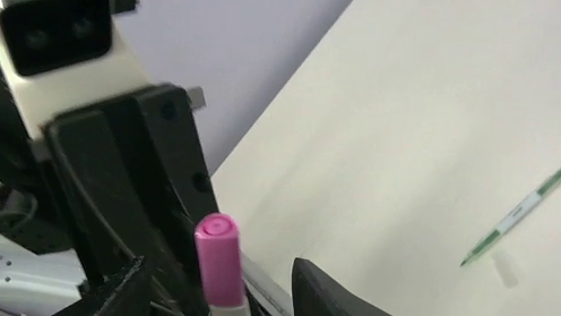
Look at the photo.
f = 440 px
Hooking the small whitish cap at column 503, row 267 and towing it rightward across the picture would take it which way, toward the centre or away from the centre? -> away from the centre
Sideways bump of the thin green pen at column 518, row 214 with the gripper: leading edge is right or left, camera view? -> right
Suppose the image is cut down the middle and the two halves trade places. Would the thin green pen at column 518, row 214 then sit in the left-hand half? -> yes
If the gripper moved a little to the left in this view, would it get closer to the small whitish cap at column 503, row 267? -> no
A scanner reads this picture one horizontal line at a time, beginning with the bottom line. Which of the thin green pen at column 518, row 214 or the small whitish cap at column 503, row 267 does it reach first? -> the small whitish cap
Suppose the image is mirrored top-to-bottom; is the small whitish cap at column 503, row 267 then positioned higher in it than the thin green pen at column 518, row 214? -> yes
